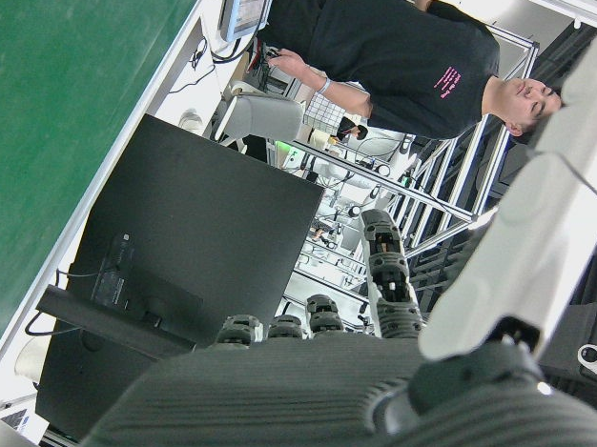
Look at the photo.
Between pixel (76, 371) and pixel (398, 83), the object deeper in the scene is pixel (398, 83).
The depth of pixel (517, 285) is 7.2 centimeters.
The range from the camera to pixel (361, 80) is 147.8 centimeters.
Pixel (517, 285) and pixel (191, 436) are 5.9 centimeters apart.
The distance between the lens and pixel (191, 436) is 7.3 centimeters.
